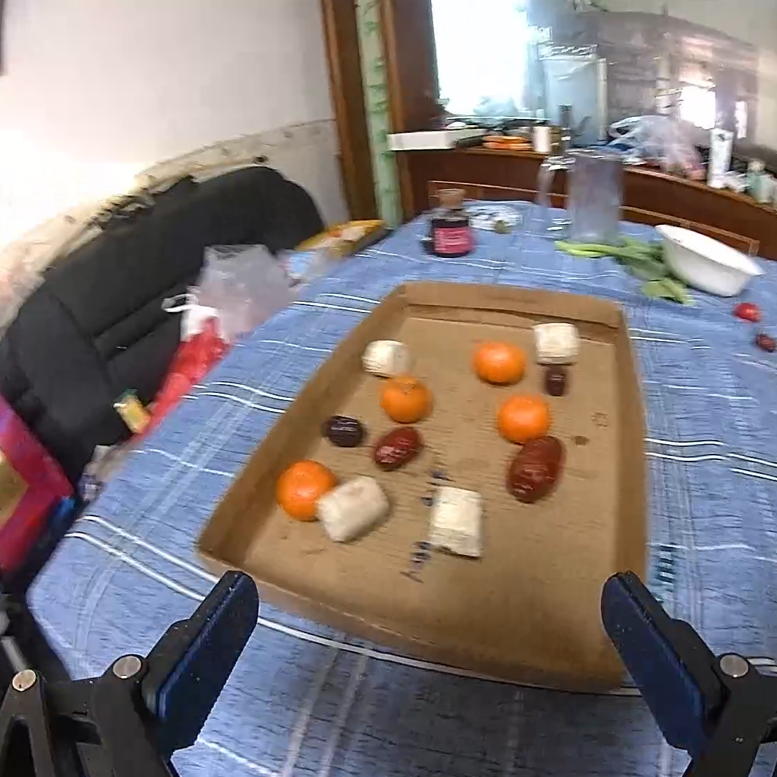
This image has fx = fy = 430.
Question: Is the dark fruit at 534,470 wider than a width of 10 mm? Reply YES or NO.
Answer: YES.

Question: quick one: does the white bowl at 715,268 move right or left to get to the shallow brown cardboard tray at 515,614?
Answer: Left.

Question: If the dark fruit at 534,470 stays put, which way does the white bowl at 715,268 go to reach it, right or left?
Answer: Left.

